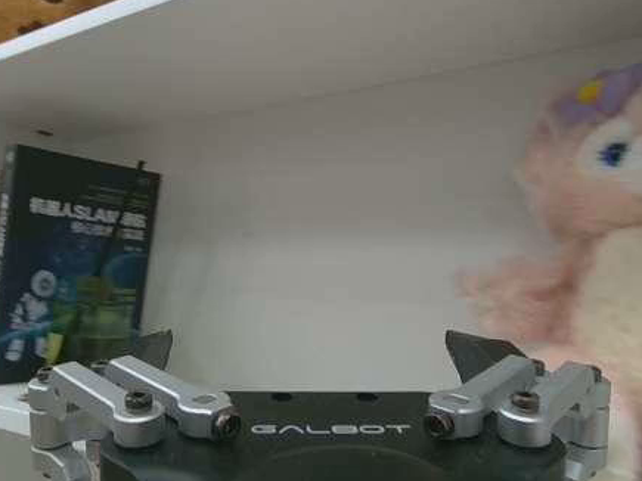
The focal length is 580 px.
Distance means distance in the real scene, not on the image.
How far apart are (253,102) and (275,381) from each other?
1.031 ft

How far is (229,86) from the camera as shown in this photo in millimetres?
610

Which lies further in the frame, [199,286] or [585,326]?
[199,286]

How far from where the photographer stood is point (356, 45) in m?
0.50

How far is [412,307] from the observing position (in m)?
0.56

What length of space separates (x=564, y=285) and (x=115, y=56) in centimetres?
43.6

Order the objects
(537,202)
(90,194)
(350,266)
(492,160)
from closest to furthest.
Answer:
(537,202), (492,160), (350,266), (90,194)

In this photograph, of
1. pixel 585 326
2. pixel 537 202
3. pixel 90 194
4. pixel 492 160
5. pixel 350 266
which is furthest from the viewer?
pixel 90 194

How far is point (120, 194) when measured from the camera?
2.302 ft

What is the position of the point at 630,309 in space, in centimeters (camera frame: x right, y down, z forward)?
(18.1, 4.0, 35.1)

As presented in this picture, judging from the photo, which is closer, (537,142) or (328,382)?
(537,142)

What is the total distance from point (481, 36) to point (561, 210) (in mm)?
172

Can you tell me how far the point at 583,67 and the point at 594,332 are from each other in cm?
25.8

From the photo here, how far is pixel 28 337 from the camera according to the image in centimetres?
61.2

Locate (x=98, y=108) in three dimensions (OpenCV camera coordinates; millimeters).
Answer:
(-276, -163, 689)

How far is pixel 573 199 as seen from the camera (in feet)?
1.31

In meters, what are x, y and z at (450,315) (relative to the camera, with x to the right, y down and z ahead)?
(0.118, 0.068, 0.543)

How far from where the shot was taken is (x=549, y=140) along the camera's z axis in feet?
1.44

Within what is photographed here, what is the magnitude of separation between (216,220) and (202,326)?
0.419 feet

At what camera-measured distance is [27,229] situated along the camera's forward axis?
612 millimetres

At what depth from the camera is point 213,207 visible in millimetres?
696

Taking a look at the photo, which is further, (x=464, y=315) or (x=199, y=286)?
(x=199, y=286)

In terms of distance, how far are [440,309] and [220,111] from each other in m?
0.35
